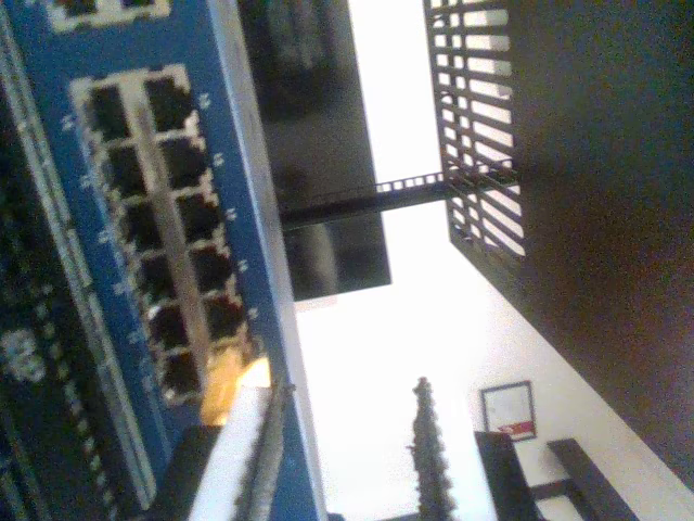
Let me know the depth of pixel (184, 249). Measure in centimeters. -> 16.6 centimeters
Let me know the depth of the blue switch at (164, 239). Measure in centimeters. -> 16.4 centimeters
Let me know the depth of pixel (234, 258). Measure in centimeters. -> 16.9 centimeters
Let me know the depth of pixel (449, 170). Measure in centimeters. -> 56.7 centimeters
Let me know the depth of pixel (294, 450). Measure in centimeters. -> 18.9 centimeters
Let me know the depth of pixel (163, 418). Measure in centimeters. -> 18.0 centimeters
